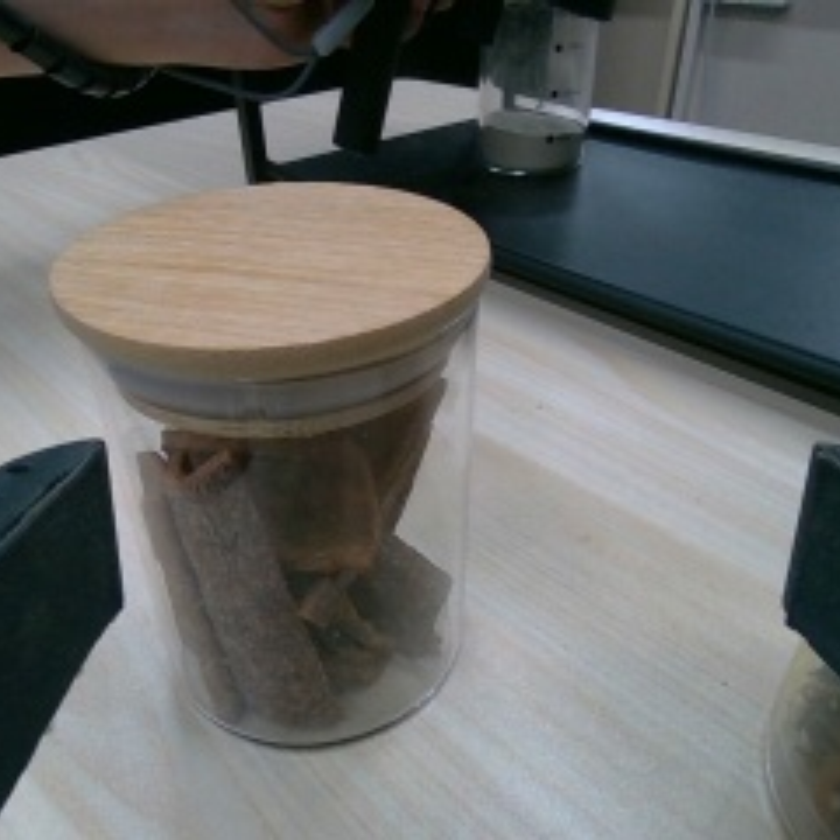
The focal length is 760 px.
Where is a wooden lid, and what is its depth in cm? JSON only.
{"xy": [274, 281], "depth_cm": 11.1}
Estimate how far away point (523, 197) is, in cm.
37.9
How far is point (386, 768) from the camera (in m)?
0.141
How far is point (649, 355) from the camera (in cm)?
26.5
